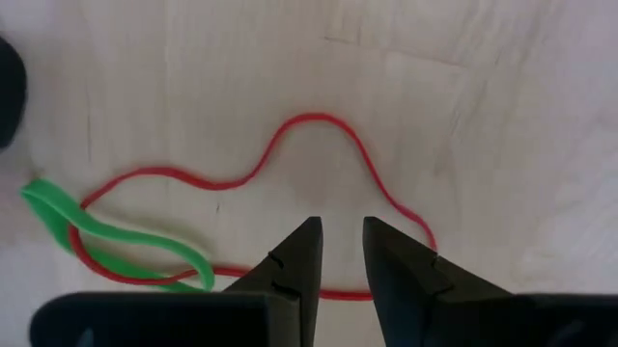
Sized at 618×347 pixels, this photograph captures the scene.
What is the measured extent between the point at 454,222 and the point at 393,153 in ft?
0.13

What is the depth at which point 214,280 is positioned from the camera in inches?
5.38

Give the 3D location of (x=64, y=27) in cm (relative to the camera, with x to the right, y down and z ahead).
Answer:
(-7.5, -4.5, 9.4)

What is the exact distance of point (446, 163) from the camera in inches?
4.47

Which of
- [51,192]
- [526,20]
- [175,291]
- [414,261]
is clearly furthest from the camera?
[175,291]

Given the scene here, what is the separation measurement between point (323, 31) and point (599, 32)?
0.09 meters

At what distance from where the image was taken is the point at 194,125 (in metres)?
0.11

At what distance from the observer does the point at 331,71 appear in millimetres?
100

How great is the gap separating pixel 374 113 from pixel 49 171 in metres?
0.12

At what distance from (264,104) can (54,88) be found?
0.227 feet

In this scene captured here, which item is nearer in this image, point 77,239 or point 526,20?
point 526,20

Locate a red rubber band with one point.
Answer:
[319, 183]

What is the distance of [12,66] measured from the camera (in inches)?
3.81

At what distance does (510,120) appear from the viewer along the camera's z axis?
0.11 m

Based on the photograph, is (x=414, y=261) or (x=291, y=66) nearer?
(x=414, y=261)

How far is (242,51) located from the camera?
0.319 ft

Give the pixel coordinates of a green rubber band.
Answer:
[106, 231]

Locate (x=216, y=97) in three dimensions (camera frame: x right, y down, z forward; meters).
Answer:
(-0.031, -0.026, 0.103)

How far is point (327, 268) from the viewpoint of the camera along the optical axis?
13.4cm
